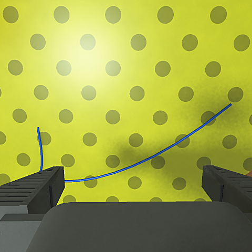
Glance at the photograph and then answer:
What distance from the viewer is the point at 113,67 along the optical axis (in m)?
0.359

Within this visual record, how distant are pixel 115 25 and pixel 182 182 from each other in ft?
0.925

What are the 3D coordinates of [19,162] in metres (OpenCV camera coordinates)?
(-0.187, 0.064, 0.394)

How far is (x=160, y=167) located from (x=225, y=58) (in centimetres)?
20.3

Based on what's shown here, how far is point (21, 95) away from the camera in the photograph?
1.207 ft

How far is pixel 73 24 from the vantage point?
0.345m

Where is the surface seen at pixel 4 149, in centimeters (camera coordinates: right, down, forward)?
(-21.0, 4.1, 38.8)

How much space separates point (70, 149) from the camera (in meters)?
0.388

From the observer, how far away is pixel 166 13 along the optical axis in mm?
342

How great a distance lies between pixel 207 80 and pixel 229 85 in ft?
0.117

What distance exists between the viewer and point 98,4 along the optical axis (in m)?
0.339

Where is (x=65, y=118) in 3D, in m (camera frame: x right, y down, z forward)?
(-0.101, -0.013, 0.377)

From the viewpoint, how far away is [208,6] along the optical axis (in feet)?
1.116

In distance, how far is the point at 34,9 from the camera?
1.114 ft

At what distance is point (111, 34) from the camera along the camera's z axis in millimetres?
348
